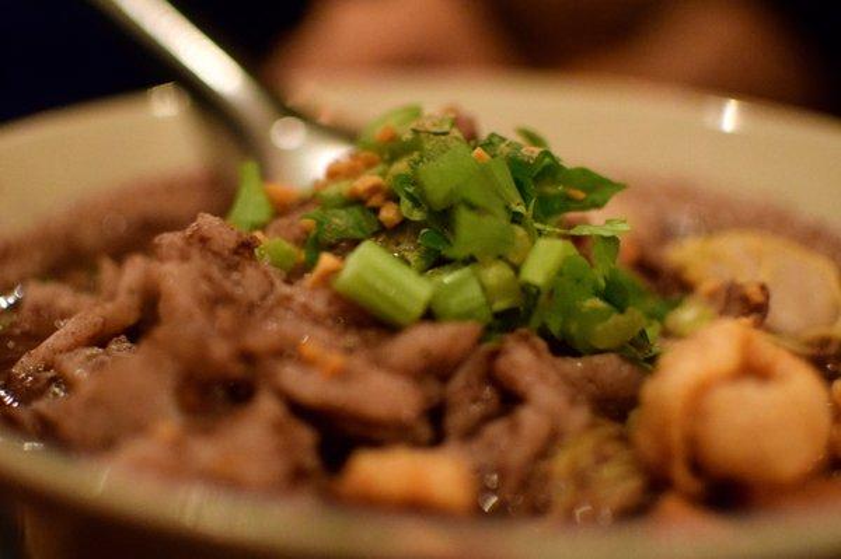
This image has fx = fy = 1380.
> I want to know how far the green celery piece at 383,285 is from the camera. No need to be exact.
0.21 metres.
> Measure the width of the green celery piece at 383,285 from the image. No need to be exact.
0.01 metres.
